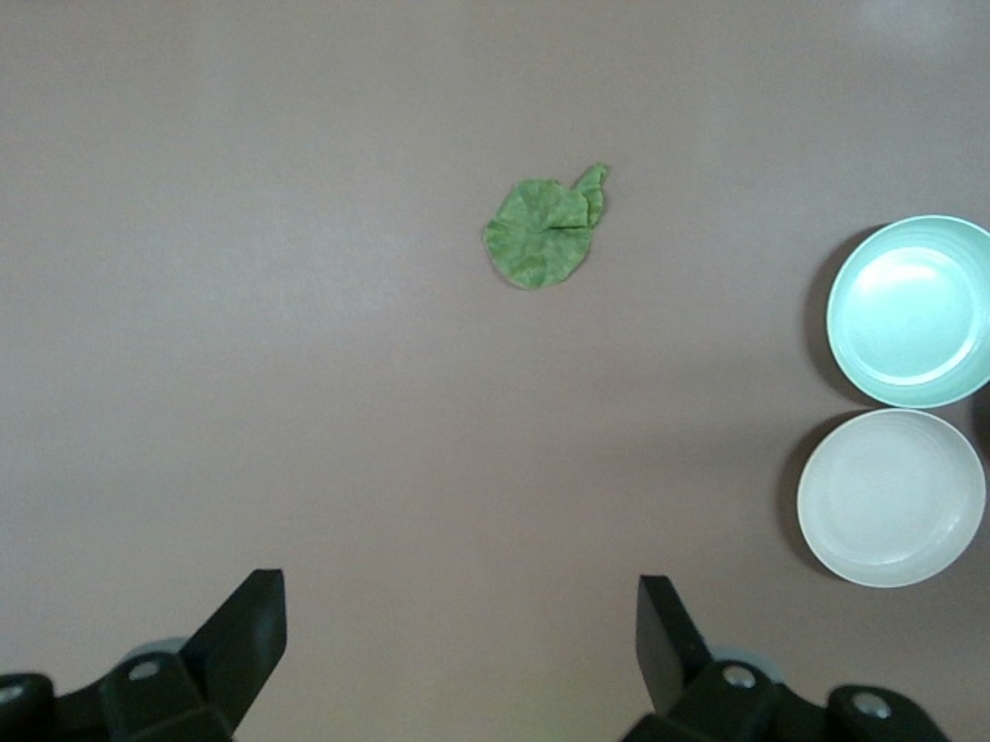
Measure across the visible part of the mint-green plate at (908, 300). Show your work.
True size: about 19.3 cm
Edge pixels: (908, 220), (908, 405)
Size in pixels = 405 - 220 = 185 px
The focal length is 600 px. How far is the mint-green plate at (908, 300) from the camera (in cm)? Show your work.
Depth = focal length * true size / size in pixels = 600 * 19.3 / 185 = 62.6 cm
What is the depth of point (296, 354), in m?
0.662
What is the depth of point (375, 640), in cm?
69.7
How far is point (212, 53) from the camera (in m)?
0.628
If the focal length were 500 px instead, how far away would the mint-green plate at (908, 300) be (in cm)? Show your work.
Depth = focal length * true size / size in pixels = 500 * 19.3 / 185 = 52.2 cm
